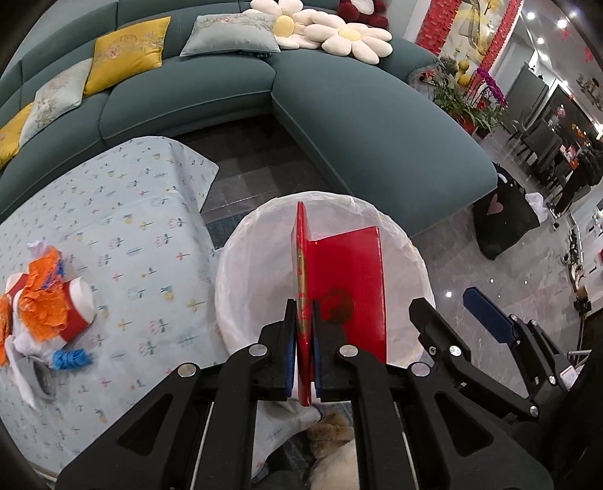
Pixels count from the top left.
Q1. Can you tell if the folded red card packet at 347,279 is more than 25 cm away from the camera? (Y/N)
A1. N

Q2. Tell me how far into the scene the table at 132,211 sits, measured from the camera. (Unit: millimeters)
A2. 270 mm

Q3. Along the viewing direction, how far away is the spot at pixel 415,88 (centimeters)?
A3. 145.9 cm

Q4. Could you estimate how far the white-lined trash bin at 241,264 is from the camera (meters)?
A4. 0.260 m

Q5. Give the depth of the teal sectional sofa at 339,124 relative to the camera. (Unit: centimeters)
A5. 55.9 cm

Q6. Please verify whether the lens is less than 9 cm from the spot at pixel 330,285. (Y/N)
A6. N

